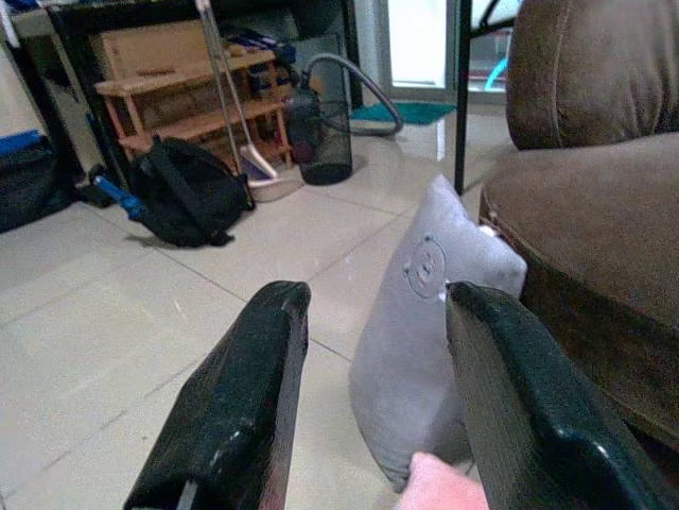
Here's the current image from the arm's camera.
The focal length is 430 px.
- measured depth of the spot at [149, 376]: 844 millimeters
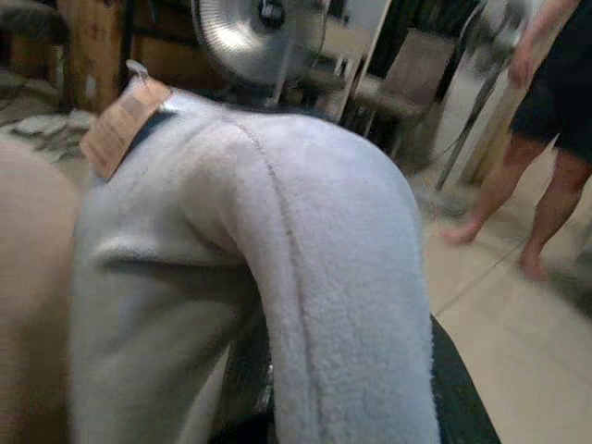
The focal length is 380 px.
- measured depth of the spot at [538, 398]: 990 millimeters
